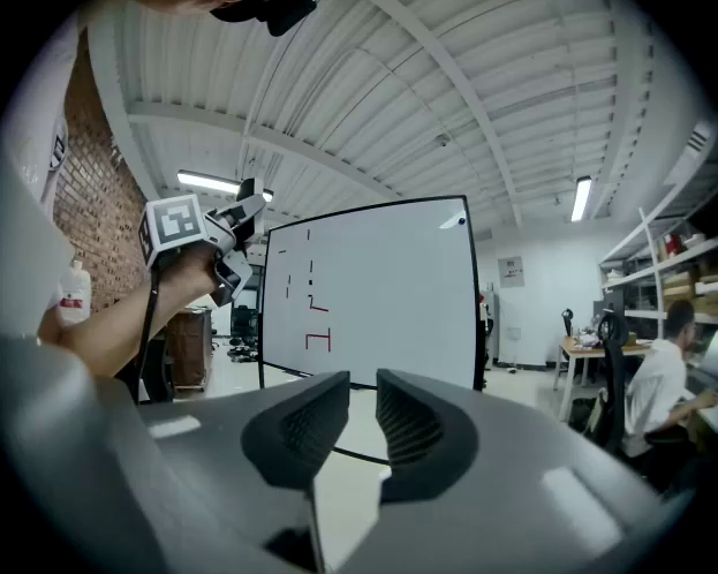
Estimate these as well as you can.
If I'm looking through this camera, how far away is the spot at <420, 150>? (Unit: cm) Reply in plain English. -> Approximately 162.0 centimetres.
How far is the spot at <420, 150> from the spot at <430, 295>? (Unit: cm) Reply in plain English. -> Around 188.9 centimetres.
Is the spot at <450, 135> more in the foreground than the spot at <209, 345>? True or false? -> true
